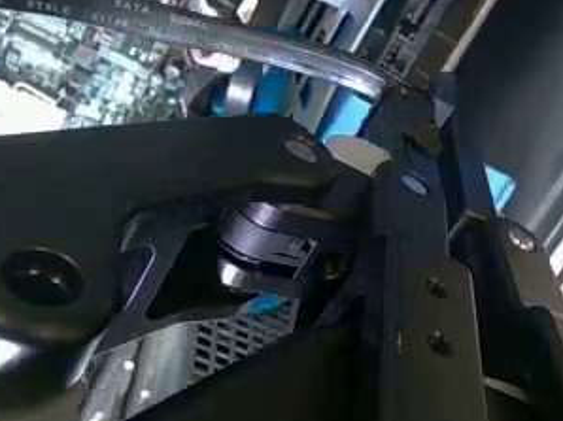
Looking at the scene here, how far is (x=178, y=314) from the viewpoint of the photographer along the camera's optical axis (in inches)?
4.12

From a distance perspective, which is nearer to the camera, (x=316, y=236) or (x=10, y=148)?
(x=10, y=148)

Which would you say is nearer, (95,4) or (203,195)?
(203,195)

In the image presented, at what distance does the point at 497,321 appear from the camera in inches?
4.14

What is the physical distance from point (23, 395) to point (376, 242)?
4.6 centimetres

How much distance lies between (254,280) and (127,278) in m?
0.02

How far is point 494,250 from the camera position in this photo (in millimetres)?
115

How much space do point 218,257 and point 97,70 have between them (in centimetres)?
21.9

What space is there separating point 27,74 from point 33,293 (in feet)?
0.83

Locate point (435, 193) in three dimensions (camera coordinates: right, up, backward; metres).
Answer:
(0.025, 0.003, -0.117)

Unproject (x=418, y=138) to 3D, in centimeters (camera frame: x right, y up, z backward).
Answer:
(2.5, 1.3, -13.5)

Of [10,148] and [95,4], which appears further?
[95,4]

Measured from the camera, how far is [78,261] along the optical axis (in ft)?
0.25

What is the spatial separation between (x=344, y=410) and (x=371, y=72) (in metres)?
0.09

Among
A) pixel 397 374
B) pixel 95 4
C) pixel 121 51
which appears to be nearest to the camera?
pixel 397 374

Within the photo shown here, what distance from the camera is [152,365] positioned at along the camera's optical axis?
25.4 cm

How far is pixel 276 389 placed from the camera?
0.259 feet

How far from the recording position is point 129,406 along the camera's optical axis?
25.5 centimetres

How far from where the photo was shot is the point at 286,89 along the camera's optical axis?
21.9cm

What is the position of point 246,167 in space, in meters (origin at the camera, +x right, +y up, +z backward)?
(-0.004, 0.006, -0.102)

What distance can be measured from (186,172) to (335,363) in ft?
0.10

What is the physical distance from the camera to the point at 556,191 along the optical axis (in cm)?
20.0

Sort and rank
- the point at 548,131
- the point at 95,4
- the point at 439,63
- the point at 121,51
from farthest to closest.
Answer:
the point at 121,51 > the point at 548,131 > the point at 439,63 > the point at 95,4
